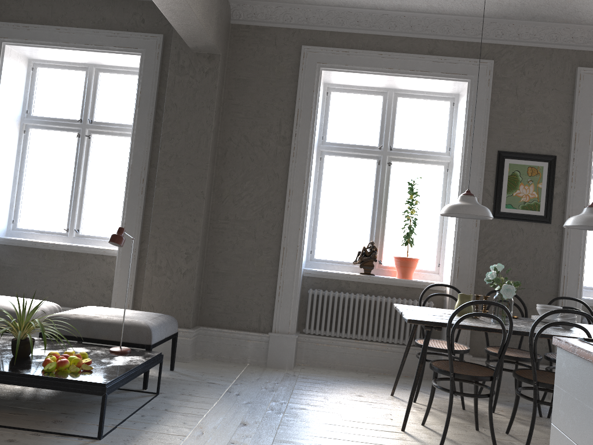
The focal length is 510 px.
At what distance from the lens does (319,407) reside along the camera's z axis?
143 inches

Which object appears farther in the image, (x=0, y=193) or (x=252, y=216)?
(x=0, y=193)

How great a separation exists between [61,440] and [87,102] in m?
3.67

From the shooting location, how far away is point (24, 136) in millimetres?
5323

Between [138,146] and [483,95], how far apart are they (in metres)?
3.23

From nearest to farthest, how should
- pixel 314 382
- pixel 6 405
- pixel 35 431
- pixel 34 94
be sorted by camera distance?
pixel 35 431
pixel 6 405
pixel 314 382
pixel 34 94

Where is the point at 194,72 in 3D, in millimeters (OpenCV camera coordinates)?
(-1121, -1356, 4647)

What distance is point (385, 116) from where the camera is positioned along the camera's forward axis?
5.10 metres

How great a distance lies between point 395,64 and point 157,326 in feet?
10.1

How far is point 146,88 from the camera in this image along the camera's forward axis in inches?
191

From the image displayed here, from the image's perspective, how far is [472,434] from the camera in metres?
3.38

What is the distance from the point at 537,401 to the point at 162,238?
10.6 feet

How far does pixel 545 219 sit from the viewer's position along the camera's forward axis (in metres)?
4.59

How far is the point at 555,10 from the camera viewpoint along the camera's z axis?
432cm

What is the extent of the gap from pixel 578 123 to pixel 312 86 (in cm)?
242

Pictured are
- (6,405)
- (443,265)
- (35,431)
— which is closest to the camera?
(35,431)

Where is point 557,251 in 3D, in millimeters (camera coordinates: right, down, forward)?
(2139, 256, 4585)

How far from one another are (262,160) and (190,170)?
66 centimetres

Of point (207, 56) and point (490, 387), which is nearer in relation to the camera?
point (490, 387)

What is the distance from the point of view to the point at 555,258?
181 inches

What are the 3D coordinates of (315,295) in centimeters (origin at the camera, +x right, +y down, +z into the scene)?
(-3, 68, 479)

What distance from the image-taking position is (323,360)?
485 cm

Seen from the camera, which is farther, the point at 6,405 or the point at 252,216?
the point at 252,216
